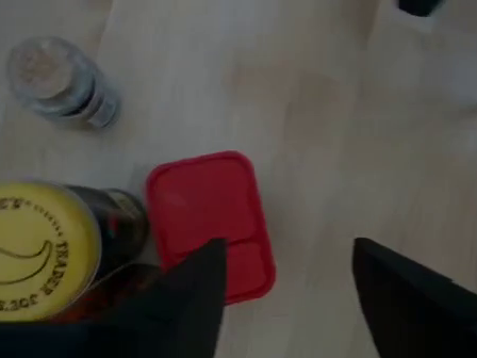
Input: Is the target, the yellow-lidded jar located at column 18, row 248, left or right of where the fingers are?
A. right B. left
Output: B. left
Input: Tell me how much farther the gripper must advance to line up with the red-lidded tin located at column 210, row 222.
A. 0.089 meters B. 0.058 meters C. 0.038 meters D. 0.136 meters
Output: C. 0.038 meters
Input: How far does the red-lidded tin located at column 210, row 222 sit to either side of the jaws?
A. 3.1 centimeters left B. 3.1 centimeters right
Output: A. 3.1 centimeters left
